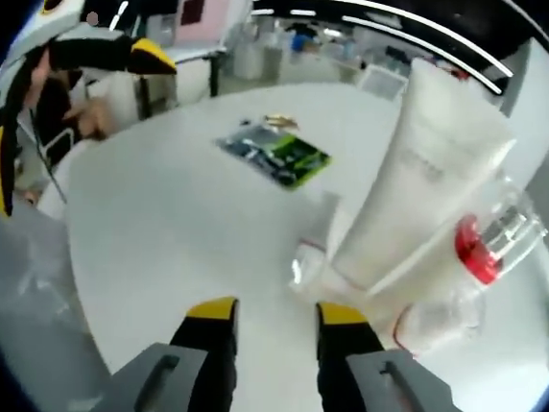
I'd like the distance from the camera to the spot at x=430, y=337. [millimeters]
60

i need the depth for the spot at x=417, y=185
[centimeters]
8.2

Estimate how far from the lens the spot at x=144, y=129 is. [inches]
13.8

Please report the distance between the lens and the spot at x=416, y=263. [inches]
4.4

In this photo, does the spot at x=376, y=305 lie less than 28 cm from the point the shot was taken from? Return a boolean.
True

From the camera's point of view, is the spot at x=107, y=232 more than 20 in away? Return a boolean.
False

